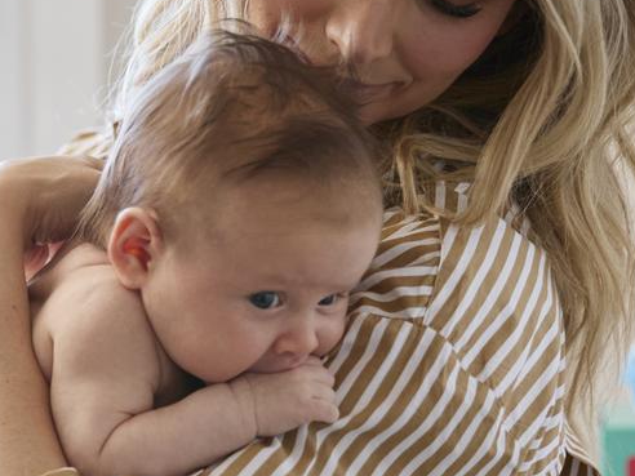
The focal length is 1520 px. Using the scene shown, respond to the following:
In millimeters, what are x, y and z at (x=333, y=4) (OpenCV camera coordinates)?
(10, -148, 974)

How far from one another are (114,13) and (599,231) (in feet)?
3.75

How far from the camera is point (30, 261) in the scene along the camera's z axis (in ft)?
3.49

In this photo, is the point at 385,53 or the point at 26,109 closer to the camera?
the point at 385,53

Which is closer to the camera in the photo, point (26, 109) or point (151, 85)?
point (151, 85)

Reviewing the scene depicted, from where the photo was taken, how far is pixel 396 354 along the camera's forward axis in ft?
2.82

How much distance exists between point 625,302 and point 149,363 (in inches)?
16.4

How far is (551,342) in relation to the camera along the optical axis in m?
0.93

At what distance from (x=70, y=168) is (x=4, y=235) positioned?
0.09 meters

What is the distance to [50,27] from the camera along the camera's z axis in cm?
199

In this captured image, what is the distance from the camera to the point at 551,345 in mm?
930

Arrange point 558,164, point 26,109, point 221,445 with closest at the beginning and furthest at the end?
point 221,445
point 558,164
point 26,109

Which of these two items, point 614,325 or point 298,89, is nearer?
point 298,89

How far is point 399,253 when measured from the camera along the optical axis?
0.90 metres

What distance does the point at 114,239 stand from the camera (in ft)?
2.95

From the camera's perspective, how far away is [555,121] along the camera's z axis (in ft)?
3.27

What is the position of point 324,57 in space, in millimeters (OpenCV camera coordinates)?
(4, -116, 979)

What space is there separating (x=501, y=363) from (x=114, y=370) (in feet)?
0.72

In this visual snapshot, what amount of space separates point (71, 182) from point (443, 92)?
27 cm

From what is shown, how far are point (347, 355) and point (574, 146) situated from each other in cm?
23

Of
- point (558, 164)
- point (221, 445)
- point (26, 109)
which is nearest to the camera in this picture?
point (221, 445)

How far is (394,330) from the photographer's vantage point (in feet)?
2.85

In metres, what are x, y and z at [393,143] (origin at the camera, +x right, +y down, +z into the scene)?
(0.05, -0.06, 1.01)
